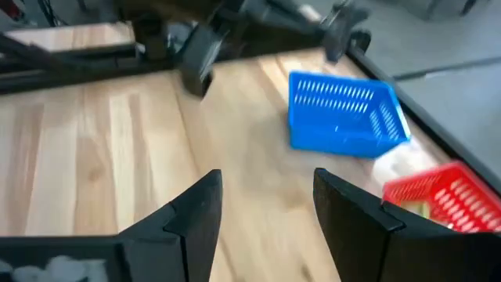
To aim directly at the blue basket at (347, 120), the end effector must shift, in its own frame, down.
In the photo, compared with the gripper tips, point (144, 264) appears lower.
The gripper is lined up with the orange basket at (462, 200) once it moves 238 millimeters right and 112 millimeters down.
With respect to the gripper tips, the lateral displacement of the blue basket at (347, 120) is 144 millimeters right.
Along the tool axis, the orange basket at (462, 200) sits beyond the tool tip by 157 millimeters.
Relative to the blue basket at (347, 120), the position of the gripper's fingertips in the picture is lower.
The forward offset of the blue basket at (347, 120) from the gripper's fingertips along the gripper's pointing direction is 296 millimeters.
